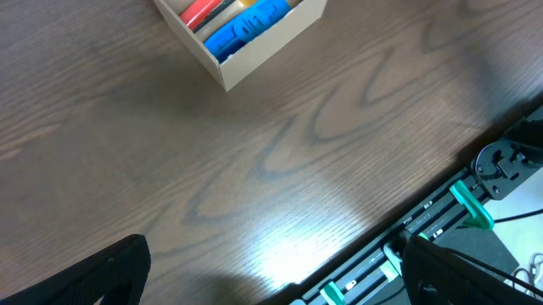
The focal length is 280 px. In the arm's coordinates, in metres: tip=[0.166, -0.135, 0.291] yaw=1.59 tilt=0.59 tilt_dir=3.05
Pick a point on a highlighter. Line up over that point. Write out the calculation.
Highlighter: at (255, 20)
Where the gripper would land: (257, 203)
Error right in the image ≈ -0.007 m
Error up in the image ≈ 0.258 m
Image right, in the arm's axes = (cos(yaw), sin(yaw)) = (cos(1.59), sin(1.59)) = (-0.019, 1.000)
Image up, in the arm's axes = (-sin(yaw), cos(yaw)) = (-1.000, -0.019)
Move = error right × image right + error up × image up = -0.007 × (-0.019, 1.000) + 0.258 × (-1.000, -0.019) = (-0.258, -0.012) m
New position = tip + move = (0.166, -0.135) + (-0.258, -0.012) = (-0.092, -0.147) m
Distance to move = √((-0.258)² + (-0.012)²) = 0.258 m
Already lined up (within 0.02 m)? 0.258 ≥ 0.02, so no
